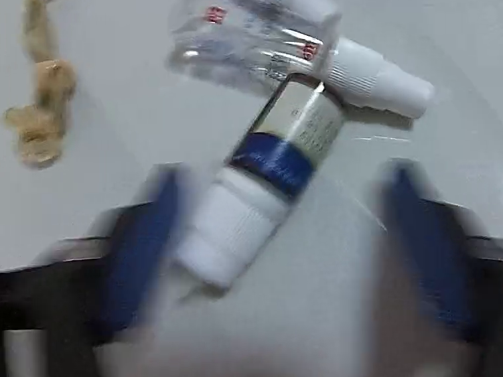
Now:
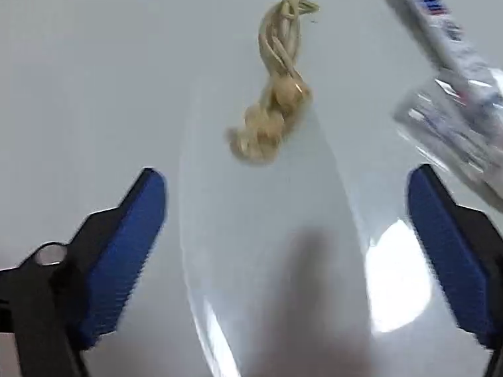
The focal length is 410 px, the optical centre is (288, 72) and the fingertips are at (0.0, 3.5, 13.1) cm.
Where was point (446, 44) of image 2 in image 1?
out of view
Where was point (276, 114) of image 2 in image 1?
[41, 108]
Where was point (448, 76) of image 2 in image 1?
out of view
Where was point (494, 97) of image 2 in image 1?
out of view
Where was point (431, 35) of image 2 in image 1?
out of view
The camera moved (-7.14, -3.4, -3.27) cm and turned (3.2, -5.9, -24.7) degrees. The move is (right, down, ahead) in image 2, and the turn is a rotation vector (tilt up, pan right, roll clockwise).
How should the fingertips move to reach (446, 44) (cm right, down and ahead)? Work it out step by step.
Same point in image 1: out of view, so can't triangulate
Estimated depth ≈ 19.9 cm
Right of the camera ≈ 8.1 cm
Down from the camera ≈ -1.4 cm
Offset = (right, down, depth) - fingertips = (8.1, -1.4, 19.9) - (0.0, 3.5, 13.1) = (8.1, -4.9, 6.8) cm
If I closed now, would that point be between the fingertips? no
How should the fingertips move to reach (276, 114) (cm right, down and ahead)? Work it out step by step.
Same point in image 1: (41, 108)
Lens distortion: too large to triangulate
Estimated depth ≈ 17.3 cm
Right of the camera = (x - centre x) × depth / focal length = (276 - 288) × 17.3 / 410 = -0.5 cm
Down from the camera = (y - centre y) × depth / focal length = (114 - 72) × 17.3 / 410 = 1.8 cm
Offset = (right, down, depth) - fingertips = (-0.5, 1.8, 17.3) - (0.0, 3.5, 13.1) = (-0.5, -1.7, 4.2) cm
If I closed now, would that point be between the fingertips? no
